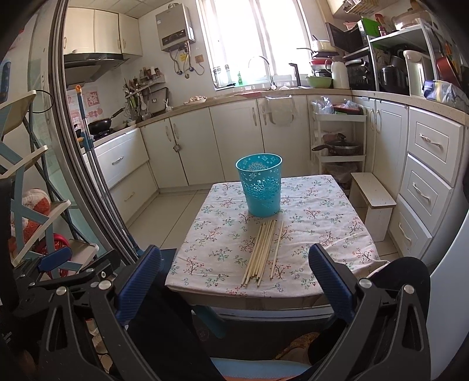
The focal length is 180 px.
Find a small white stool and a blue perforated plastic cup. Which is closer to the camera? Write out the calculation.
Small white stool: pixel (374, 199), depth ≈ 71.5 cm
Blue perforated plastic cup: pixel (260, 184), depth ≈ 46.9 cm
Depths: 46.9 < 71.5
Answer: blue perforated plastic cup
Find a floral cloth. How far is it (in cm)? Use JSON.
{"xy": [322, 222], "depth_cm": 45.7}
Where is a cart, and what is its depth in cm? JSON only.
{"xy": [340, 158], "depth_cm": 102.4}
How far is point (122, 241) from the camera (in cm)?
57.9
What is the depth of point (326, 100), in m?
0.926
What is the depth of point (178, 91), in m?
1.703
